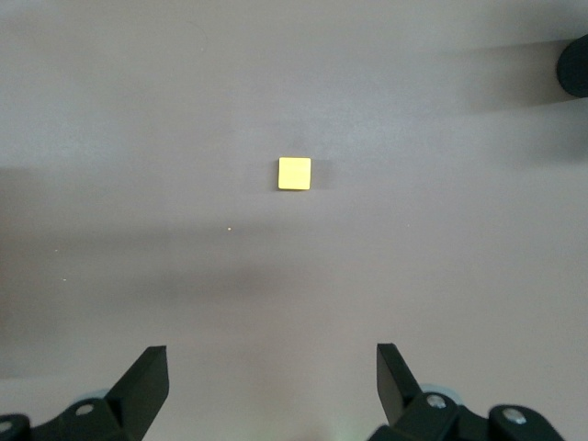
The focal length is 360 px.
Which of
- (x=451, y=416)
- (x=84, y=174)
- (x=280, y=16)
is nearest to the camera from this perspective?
(x=451, y=416)

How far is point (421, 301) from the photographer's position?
63.6cm

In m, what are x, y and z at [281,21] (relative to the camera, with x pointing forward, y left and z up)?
(0.571, 0.024, 0.324)

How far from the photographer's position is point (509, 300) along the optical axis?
2.078 feet

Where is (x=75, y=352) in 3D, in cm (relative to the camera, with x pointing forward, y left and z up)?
(65.6, 41.1, -24.3)

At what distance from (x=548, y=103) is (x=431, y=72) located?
20.2cm

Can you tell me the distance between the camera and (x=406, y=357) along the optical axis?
2.137ft

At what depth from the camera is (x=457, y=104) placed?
58.6cm

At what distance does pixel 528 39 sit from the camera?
1.871ft

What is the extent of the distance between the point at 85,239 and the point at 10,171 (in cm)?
17.0

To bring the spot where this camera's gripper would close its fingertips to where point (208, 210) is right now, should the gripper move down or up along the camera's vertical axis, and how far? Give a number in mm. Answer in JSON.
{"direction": "up", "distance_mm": 79}

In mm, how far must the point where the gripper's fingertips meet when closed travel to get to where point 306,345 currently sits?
515

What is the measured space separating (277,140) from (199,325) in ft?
1.183

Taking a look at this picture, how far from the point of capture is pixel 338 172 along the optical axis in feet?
1.987

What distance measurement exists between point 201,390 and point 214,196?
36.6 centimetres

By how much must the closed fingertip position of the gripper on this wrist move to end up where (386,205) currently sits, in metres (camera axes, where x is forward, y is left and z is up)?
(0.449, -0.166, 0.088)

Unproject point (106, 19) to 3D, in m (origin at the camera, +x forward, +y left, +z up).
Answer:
(0.573, 0.310, 0.329)

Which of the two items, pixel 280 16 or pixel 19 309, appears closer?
pixel 280 16

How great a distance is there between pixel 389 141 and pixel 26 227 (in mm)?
651

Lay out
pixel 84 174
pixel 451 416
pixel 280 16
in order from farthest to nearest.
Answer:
pixel 84 174
pixel 280 16
pixel 451 416

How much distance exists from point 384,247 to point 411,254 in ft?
0.160

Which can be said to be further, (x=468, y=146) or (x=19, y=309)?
(x=19, y=309)

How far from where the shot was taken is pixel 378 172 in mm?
604

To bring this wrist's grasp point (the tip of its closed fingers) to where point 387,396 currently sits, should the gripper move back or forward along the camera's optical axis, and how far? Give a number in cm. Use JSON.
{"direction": "back", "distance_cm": 2.2}

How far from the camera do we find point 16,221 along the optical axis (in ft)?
2.040

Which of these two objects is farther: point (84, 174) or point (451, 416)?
point (84, 174)

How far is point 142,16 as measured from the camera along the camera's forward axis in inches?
22.51
